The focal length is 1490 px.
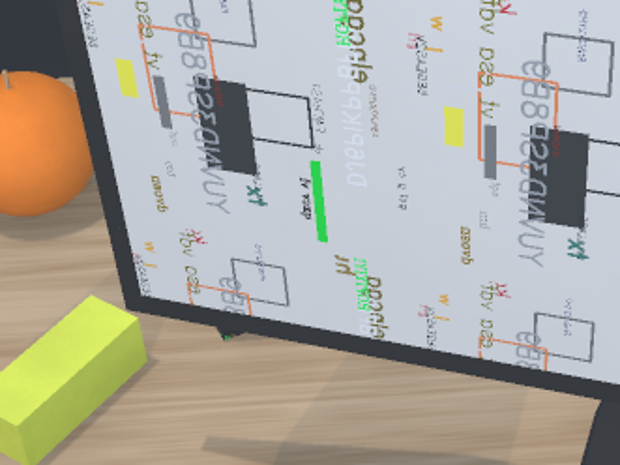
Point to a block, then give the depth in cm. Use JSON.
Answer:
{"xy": [59, 381], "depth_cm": 67.0}

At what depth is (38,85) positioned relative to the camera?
2.547ft

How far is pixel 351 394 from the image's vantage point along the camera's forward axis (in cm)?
68.8

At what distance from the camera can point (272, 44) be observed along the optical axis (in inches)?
19.80

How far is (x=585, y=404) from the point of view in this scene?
2.203ft

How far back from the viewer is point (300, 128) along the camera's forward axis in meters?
0.522

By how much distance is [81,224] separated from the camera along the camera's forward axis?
79.8 cm

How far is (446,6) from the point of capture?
1.540ft

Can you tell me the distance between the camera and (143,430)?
68.2 cm
